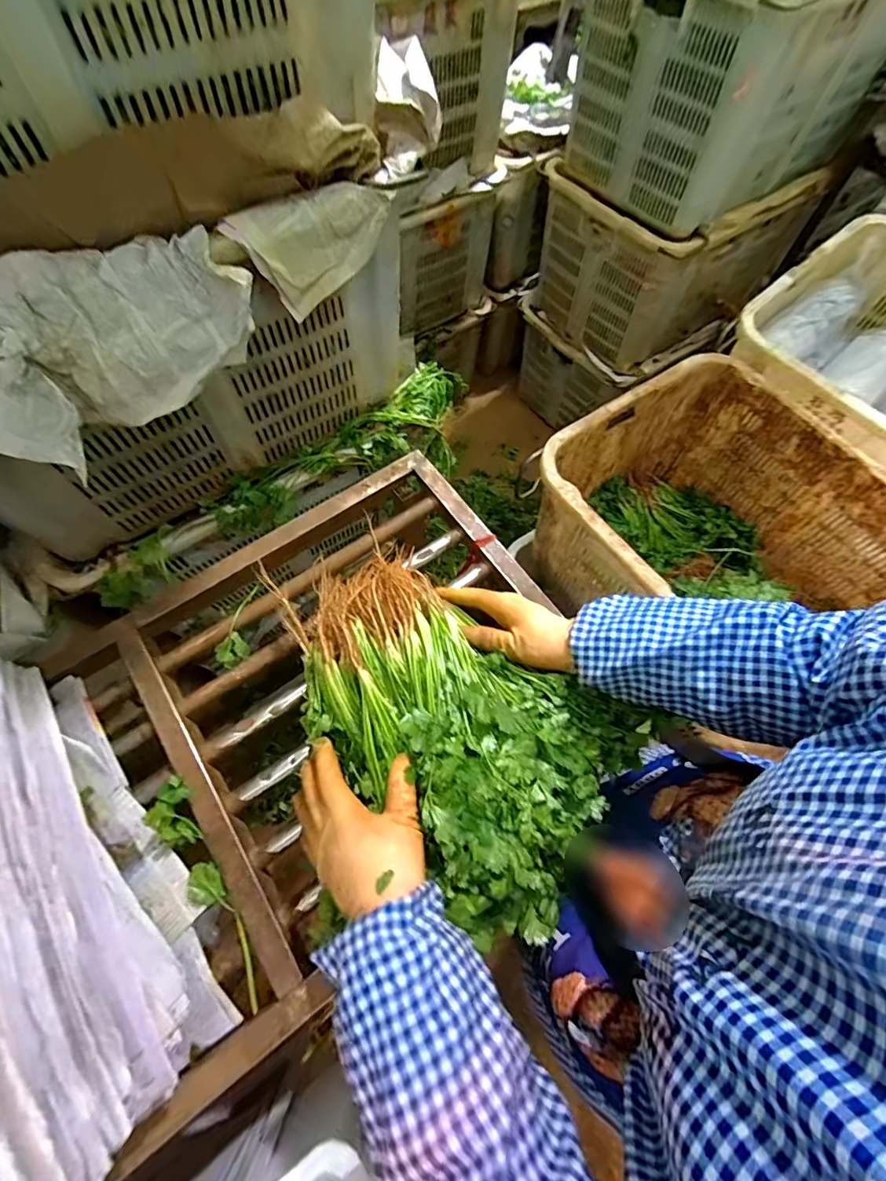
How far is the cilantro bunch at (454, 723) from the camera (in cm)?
45.6
